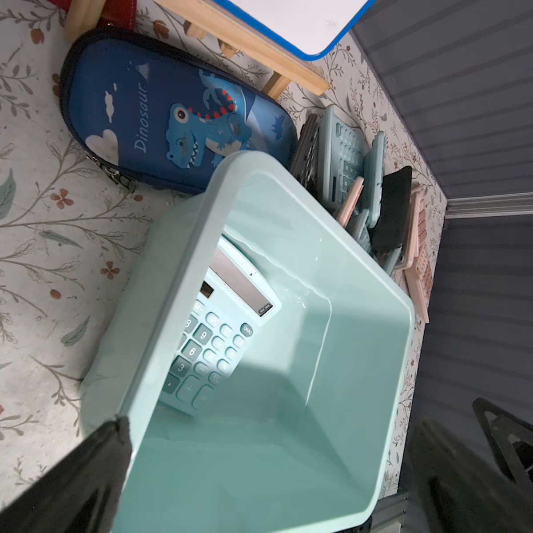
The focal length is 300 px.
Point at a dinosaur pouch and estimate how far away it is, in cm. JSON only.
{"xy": [158, 113], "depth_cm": 24.1}
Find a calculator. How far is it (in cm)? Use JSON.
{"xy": [235, 304], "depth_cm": 30.5}
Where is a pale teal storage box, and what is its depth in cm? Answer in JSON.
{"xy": [276, 463], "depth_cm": 31.8}
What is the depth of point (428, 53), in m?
0.507
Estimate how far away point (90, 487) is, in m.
0.078
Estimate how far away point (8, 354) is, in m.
0.214
